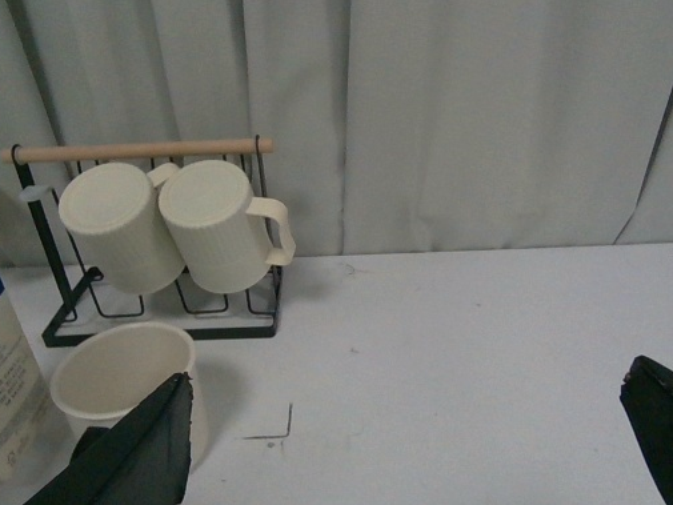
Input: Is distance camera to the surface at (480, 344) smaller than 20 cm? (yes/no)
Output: no
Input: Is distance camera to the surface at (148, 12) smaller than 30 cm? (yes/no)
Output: no
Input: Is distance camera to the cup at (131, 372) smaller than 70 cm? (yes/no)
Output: yes
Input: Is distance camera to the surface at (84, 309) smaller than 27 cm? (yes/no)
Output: no
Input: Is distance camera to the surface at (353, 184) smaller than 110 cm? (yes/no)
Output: yes
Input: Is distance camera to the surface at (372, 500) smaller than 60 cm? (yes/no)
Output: yes
